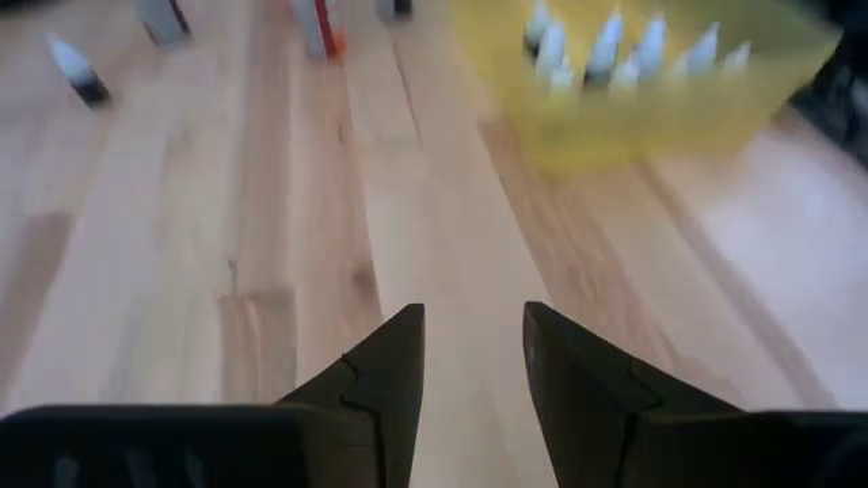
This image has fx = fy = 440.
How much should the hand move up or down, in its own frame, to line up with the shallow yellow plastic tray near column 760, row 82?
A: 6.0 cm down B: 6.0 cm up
B
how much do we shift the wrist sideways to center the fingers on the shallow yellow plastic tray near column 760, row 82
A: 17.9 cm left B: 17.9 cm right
B
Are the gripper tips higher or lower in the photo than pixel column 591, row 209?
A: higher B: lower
B
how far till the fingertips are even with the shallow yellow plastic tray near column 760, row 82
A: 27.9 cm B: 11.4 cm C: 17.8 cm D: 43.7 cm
C
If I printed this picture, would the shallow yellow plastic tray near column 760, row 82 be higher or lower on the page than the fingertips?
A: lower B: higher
B
